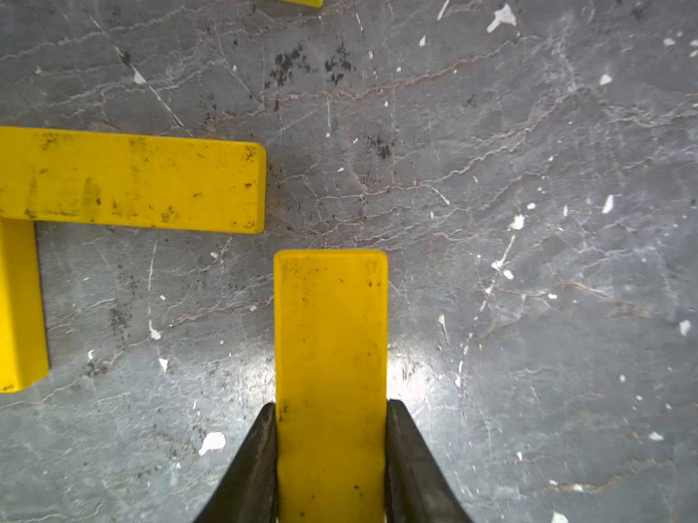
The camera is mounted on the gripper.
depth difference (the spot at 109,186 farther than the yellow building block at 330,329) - 2.7 centimeters.
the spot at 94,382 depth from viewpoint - 12.8 centimeters.
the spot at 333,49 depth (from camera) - 11.4 centimeters.
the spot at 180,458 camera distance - 13.6 centimeters.
